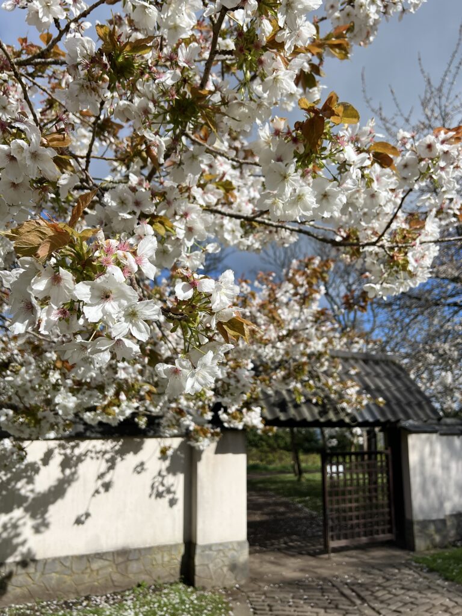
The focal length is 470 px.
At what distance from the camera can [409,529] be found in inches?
268

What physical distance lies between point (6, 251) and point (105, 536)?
381cm

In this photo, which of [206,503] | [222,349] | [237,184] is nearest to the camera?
[222,349]

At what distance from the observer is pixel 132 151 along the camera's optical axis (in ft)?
8.64

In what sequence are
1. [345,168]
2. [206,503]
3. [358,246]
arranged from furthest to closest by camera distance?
[206,503] → [358,246] → [345,168]

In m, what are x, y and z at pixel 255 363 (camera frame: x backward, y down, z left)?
(-6.68, 0.79, -0.35)

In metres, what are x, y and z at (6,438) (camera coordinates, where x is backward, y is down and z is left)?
(-4.18, 1.16, 1.99)

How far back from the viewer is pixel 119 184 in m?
2.54

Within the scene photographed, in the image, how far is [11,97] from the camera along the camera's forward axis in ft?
8.57

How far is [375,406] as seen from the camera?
6934 mm

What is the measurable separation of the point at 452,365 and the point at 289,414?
4.34 metres

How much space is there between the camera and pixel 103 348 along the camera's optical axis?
4.80ft

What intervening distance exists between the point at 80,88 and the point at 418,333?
29.2 ft

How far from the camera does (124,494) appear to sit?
17.0ft

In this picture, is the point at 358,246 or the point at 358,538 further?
the point at 358,538

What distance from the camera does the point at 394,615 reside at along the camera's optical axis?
4512mm

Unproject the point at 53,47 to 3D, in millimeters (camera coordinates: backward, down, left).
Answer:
(-2529, -1396, 954)

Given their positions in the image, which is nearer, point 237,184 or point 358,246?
point 358,246

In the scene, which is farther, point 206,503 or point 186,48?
point 206,503

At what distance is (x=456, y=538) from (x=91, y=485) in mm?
5599

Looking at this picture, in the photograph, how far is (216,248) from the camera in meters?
2.71

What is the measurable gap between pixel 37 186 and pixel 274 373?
4.58m

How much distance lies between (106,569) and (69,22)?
491cm
